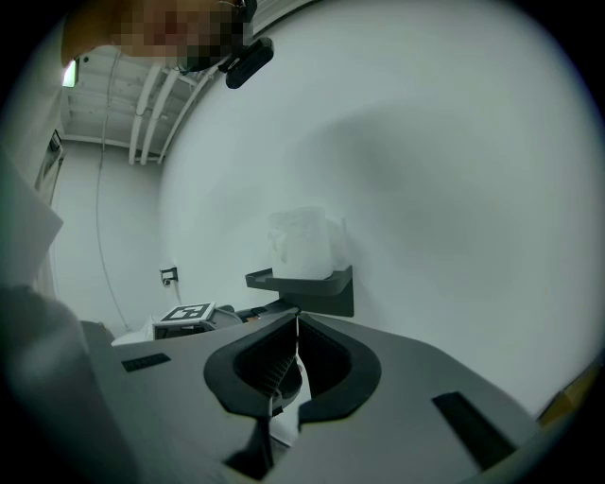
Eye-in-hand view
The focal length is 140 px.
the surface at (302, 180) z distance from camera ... 0.27 m.
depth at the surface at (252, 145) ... 0.35 m.
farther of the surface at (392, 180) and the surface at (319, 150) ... The surface at (319, 150).
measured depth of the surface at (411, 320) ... 0.18 m.
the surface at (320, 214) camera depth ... 0.20 m.
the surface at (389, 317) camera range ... 0.20 m.
